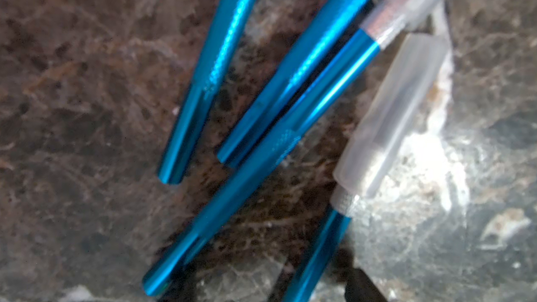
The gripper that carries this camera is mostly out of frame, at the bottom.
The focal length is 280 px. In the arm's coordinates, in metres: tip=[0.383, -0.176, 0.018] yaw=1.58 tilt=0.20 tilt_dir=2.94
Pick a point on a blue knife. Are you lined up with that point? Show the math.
Blue knife: pixel (295, 298)
Going straight down, the gripper lands at: (270, 276)
Error right in the picture ≈ 0.007 m
Error up in the picture ≈ -0.002 m
Picture right, in the arm's axes = (cos(yaw), sin(yaw)) = (cos(1.58), sin(1.58)) = (-0.009, 1.000)
Picture up, in the arm's axes = (-sin(yaw), cos(yaw)) = (-1.000, -0.009)
Move = error right × picture right + error up × picture up = 0.007 × (-0.009, 1.000) + (-0.002) × (-1.000, -0.009) = (0.002, 0.007) m
Goal = tip + move = (0.383, -0.176) + (0.002, 0.007) = (0.385, -0.169) m
Length of the move = √(0.002² + 0.007²) = 0.007 m
Lined up (within 0.02 m)? 0.007 < 0.02, so yes
